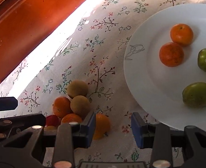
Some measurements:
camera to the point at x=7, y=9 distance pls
Approximately 292 mm.
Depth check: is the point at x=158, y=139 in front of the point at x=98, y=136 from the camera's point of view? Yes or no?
Yes.
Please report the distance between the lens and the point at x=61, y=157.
It's about 64 mm away.
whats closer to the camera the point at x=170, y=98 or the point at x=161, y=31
Pretty sure it's the point at x=170, y=98.
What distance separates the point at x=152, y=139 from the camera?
It's about 93 mm away.
